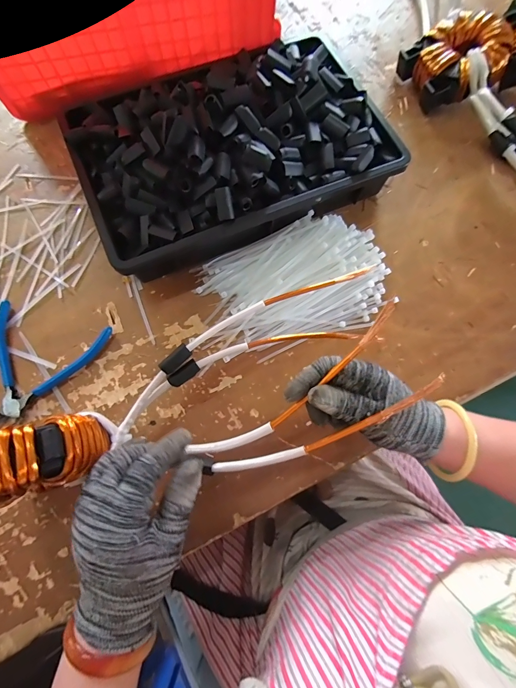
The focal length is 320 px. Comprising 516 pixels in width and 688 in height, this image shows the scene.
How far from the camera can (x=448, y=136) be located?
0.47 metres

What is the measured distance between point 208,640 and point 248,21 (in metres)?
0.79

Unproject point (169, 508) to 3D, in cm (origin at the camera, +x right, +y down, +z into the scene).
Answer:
(-6.3, 11.8, 23.0)

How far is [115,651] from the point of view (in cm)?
20.9

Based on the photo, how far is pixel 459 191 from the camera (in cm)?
44.3

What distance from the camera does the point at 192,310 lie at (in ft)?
1.28

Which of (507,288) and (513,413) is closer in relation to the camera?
(507,288)

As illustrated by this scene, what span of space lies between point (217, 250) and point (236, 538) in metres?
0.39

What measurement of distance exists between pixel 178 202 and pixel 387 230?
268 millimetres

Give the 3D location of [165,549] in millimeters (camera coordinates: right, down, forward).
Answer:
(-64, 142, 222)

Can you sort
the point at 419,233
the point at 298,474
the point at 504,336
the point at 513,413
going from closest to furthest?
the point at 298,474 < the point at 504,336 < the point at 419,233 < the point at 513,413

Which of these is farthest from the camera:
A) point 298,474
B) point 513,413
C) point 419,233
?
point 513,413

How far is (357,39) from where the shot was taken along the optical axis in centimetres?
52.2

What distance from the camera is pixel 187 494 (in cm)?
23.4

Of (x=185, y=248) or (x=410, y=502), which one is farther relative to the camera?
(x=410, y=502)

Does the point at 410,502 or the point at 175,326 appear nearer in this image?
the point at 175,326

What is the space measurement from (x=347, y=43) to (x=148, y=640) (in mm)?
788

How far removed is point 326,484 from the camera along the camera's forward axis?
466 mm

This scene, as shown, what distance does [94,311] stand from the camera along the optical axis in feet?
1.27

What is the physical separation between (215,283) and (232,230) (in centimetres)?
6.6

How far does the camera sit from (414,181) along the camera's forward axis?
447 mm

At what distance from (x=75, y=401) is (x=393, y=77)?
25.54 inches

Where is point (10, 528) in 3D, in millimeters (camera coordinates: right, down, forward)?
(-248, 185, 321)
